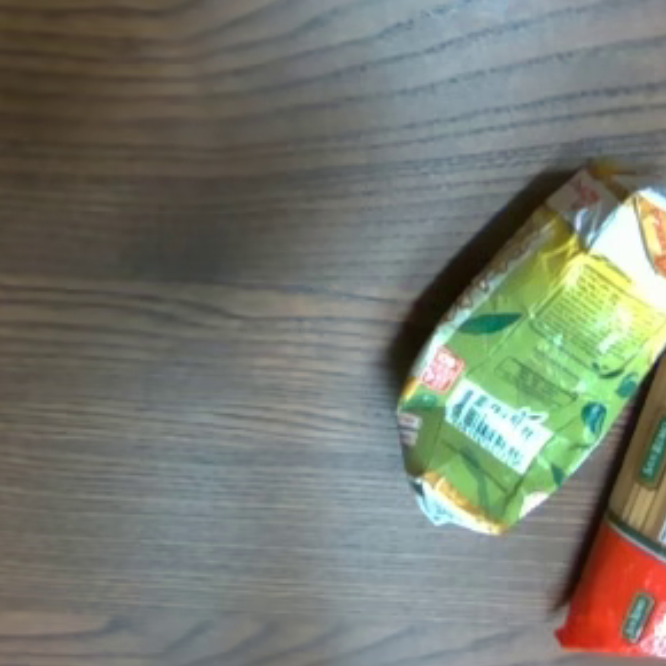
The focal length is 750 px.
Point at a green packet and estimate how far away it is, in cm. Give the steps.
Location: (550, 338)
Endpoints: (426, 513), (662, 182)
Size in the image = sqrt((662 - 426)^2 + (513 - 182)^2) = 407 px
Physical size: about 13.9 cm
Depth = focal length * physical size / size in the image = 750 * 13.9 / 407 = 25.6 cm
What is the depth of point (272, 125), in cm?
26.6
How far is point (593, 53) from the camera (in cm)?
25.8
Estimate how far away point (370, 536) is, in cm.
32.5
